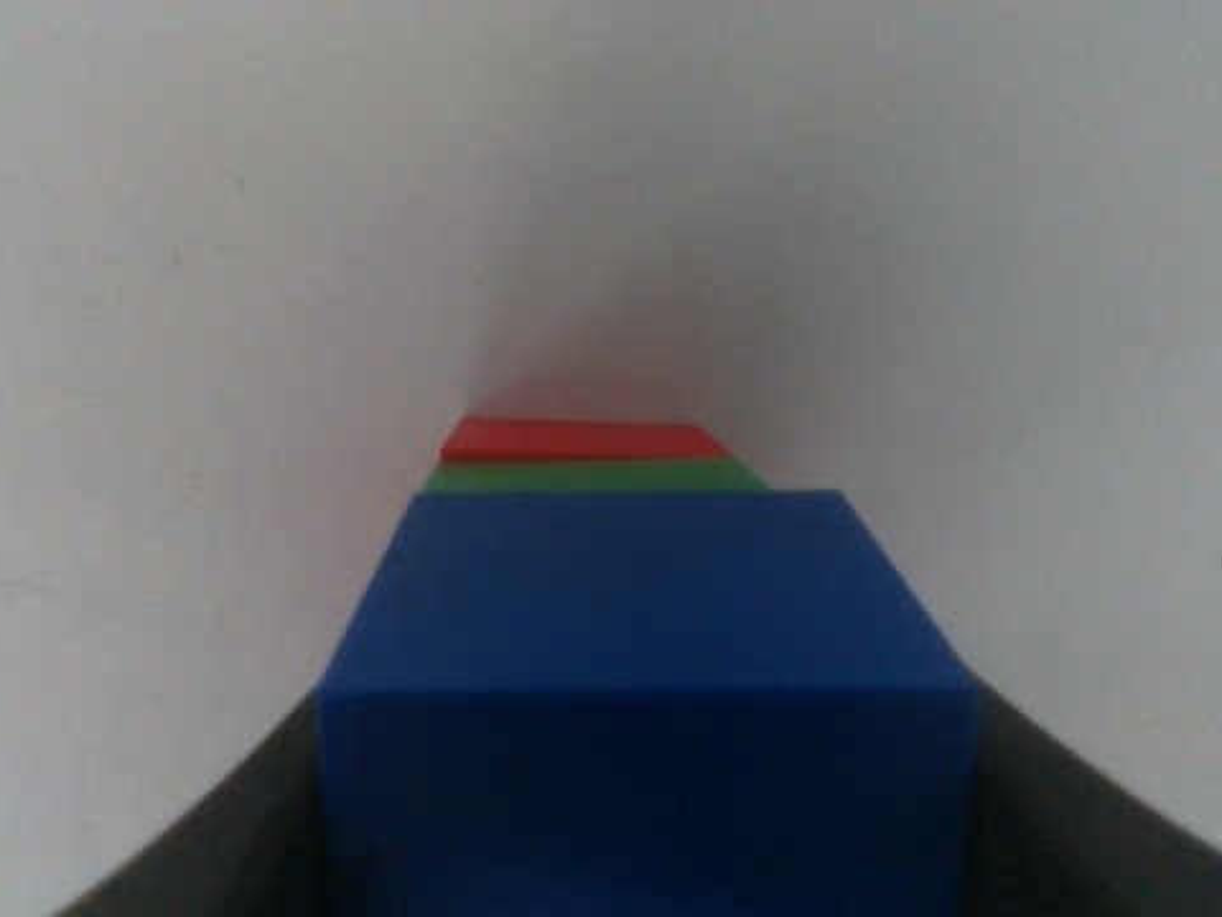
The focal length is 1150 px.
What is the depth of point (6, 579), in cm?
23.7
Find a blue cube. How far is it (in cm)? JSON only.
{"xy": [647, 701], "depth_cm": 10.4}
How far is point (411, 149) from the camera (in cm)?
23.5
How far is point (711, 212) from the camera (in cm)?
24.4
